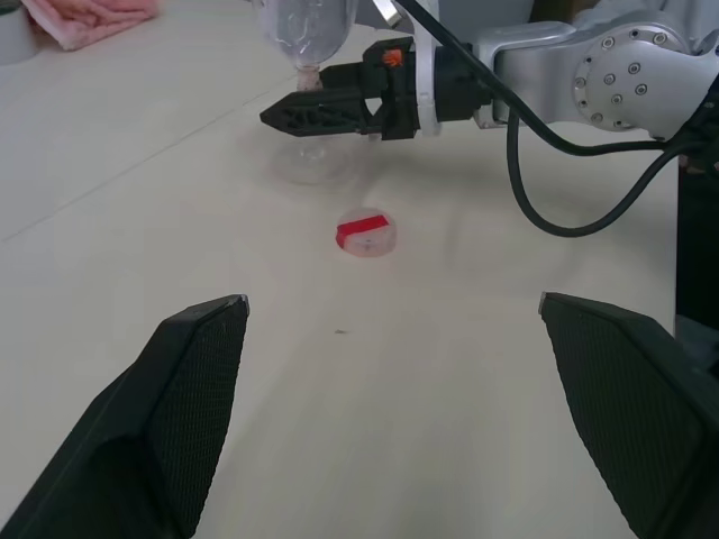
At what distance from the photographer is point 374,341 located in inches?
9.25

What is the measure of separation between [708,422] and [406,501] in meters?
0.139

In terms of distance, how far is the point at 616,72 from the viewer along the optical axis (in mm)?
235

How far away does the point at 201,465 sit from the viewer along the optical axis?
0.072 meters

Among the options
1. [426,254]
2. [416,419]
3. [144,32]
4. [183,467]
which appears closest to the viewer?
[183,467]

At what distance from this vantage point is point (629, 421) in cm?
7.1

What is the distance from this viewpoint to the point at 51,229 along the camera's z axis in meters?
0.277

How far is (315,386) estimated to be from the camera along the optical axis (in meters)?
0.214

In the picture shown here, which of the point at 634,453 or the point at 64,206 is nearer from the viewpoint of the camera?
the point at 634,453

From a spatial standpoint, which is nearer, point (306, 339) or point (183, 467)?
point (183, 467)

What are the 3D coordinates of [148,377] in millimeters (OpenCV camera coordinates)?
(-31, 16, 64)

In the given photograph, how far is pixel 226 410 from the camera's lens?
0.085 metres

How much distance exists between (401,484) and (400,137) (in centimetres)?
21.4

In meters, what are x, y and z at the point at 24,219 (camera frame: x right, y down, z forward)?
(-0.217, -0.034, 0.283)

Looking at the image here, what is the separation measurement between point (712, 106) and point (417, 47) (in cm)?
16.0

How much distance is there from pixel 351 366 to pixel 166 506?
16.2 centimetres

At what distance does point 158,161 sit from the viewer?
0.334 metres

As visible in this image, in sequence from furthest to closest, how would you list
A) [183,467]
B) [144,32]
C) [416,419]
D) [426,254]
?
[144,32] → [426,254] → [416,419] → [183,467]

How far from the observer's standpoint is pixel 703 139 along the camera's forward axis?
0.237 meters

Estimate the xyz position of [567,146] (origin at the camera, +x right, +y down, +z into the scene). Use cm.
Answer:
(11.6, -7.0, 24.5)

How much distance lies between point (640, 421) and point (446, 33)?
0.724 ft

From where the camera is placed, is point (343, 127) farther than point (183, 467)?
Yes

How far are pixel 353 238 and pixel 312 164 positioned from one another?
0.095 m
